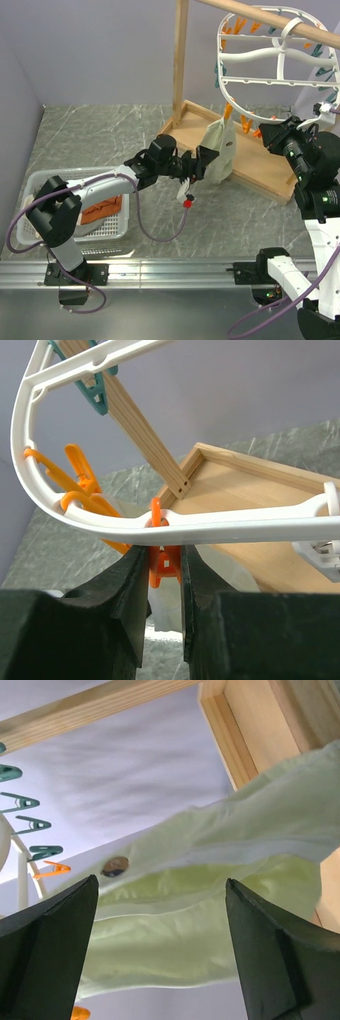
(1) distance camera the surface at (5, 950)
I need it in mm.
Solution: 69 mm
(2) what depth is the surface at (152, 786) at
I need it in mm.
Solution: 688 mm
(3) The surface at (72, 997): more than 200 mm from the lens or not?
Solution: no
(4) From the camera, how far is the surface at (281, 959)? I need it in mm.
Solution: 74 mm
